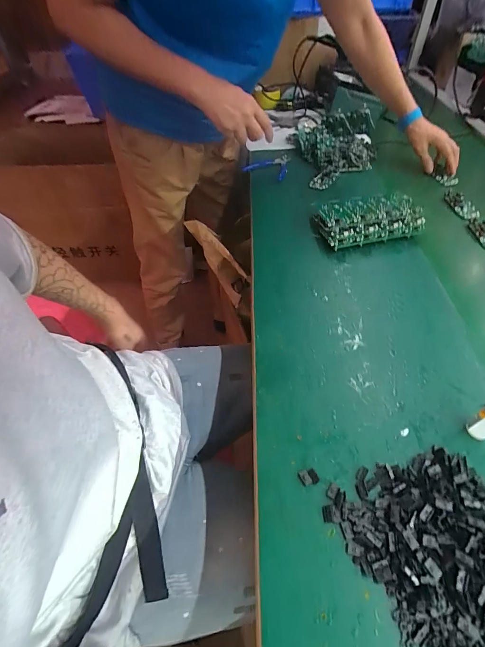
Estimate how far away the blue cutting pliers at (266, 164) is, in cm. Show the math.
Edges: (242, 171), (289, 160)
Actual span across the line of sight ≈ 11.6 cm
Span in the image = √((289 − 242)² + (171 − 160)²) = 48 px
Focal length ≈ 310 px
Depth = focal length × actual span ÷ span in the image = 310 × 11.6 ÷ 48 = 74.9 cm
